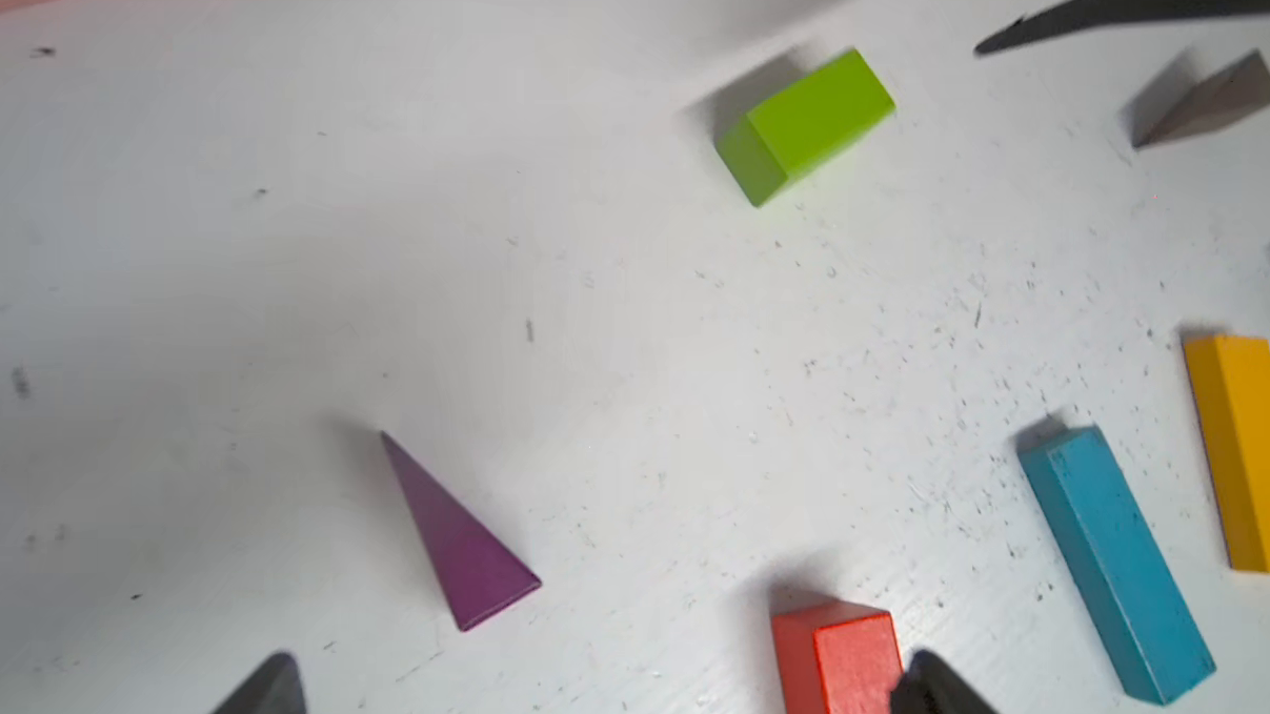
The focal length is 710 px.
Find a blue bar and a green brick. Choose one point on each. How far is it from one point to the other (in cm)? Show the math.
Blue bar: at (1117, 565), depth ≈ 26.4 cm
Green brick: at (802, 126), depth ≈ 26.9 cm
Gap across the image ≈ 19.3 cm
Depth gap = 26.9 - 26.4 = 0.5 cm
Straight-line distance = √(gap across the image² + depth gap²) = √(19.3² + 0.5²) = 19.3 cm
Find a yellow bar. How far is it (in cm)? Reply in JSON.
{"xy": [1250, 446], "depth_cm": 29.1}
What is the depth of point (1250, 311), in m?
0.330
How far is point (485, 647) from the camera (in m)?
0.226
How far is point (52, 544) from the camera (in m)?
0.210
